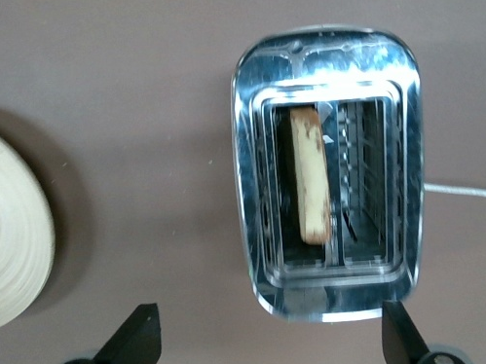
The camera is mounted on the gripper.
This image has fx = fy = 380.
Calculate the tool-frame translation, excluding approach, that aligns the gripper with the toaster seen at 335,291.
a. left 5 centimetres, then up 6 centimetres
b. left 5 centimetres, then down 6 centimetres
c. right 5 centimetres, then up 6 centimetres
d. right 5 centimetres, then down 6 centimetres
d. right 5 centimetres, then down 6 centimetres
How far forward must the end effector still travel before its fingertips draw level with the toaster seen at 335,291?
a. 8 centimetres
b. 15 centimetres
b. 15 centimetres
